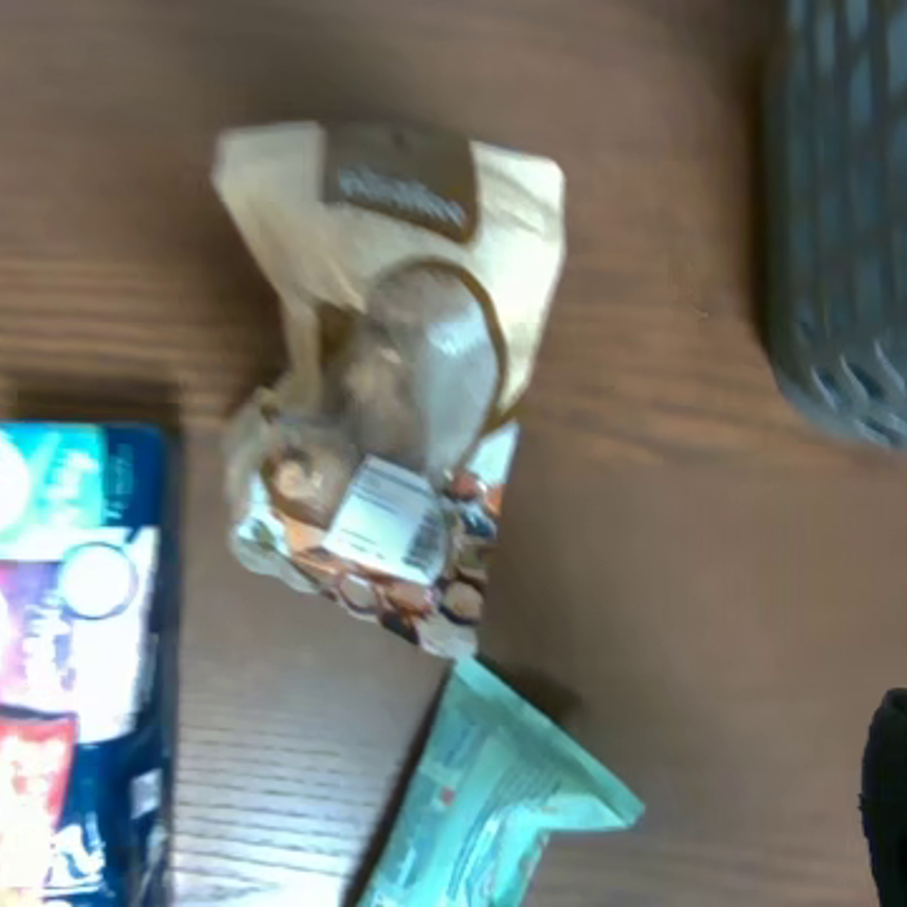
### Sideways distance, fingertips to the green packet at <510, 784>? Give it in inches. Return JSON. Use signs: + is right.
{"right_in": 2.4}

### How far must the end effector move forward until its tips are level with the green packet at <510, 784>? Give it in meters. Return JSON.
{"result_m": 0.144}

